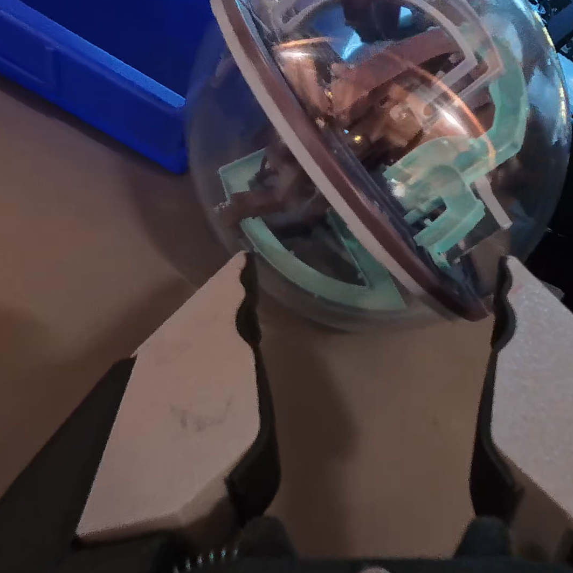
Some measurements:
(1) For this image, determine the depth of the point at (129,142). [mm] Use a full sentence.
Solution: Relative to the camera, the point at (129,142) sits at a depth of 254 millimetres.
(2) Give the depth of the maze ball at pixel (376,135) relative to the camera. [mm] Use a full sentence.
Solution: The depth of the maze ball at pixel (376,135) is 122 millimetres.
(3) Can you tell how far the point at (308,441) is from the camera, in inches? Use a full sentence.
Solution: Relative to the camera, the point at (308,441) sits at a depth of 7.2 inches.
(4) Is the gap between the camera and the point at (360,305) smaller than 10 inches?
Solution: yep
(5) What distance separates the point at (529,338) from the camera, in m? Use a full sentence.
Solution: In camera coordinates, the point at (529,338) has a depth of 0.085 metres.
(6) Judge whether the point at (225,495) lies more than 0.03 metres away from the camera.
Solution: yep
